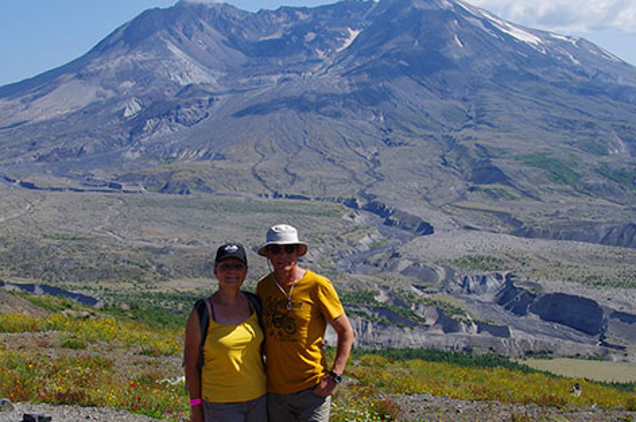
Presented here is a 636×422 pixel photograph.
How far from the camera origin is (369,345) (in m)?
48.6

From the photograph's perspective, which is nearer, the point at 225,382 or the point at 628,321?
the point at 225,382

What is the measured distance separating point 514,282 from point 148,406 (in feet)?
232

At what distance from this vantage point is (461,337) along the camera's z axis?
52.8 m

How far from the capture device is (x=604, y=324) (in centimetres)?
6084

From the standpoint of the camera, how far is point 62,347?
13382 mm

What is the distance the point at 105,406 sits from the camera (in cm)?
841

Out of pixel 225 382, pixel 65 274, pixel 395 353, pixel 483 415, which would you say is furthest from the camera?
pixel 65 274

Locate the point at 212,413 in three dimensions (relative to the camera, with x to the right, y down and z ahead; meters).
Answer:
(-0.68, 1.31, 4.37)

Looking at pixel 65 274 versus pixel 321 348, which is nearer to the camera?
pixel 321 348

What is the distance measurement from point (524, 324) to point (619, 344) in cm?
853

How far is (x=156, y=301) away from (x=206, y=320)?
52.9 meters

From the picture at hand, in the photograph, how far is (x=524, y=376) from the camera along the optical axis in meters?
22.7

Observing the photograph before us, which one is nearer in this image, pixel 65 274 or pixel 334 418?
pixel 334 418

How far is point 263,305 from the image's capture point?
15.0ft

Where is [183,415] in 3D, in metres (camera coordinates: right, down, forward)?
(-1.63, 2.49, 8.21)

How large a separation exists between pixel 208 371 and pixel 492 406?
9279mm

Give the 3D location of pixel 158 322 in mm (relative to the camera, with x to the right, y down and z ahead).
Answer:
(-6956, 4895, 29636)

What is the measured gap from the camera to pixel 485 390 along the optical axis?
48.0 feet

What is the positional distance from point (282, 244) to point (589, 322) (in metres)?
63.4

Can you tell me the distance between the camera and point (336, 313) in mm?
4505

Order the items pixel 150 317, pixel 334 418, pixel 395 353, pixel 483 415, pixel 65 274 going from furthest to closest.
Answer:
1. pixel 65 274
2. pixel 395 353
3. pixel 150 317
4. pixel 483 415
5. pixel 334 418

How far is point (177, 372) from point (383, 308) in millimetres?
48903
